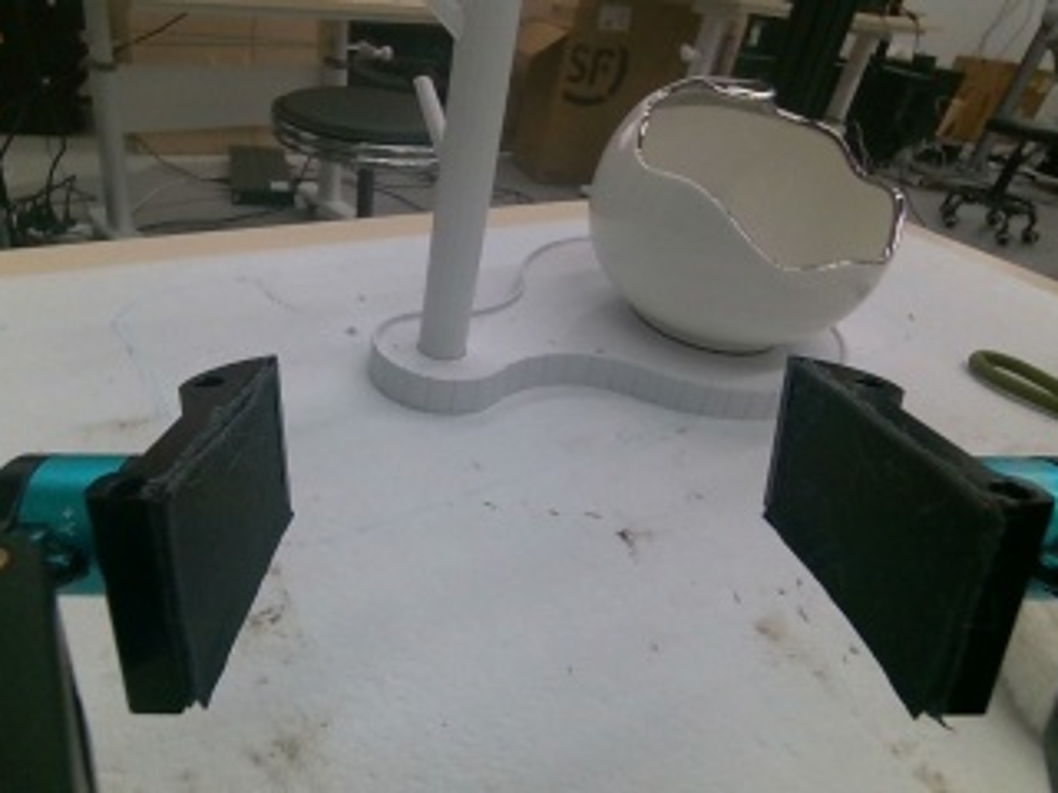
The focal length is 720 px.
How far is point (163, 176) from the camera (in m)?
2.19
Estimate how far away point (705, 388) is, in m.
0.31
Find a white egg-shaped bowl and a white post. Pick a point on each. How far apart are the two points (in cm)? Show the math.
White egg-shaped bowl: at (798, 239), depth ~ 35.9 cm
White post: at (484, 54), depth ~ 23.4 cm
Offset across the image ~ 16.4 cm
Depth offset = 35.9 - 23.4 = 12.5 cm
Total distance = sqrt(offset across the image**2 + depth offset**2) = sqrt(16.4**2 + 12.5**2) = 20.6 cm
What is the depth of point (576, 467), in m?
0.27
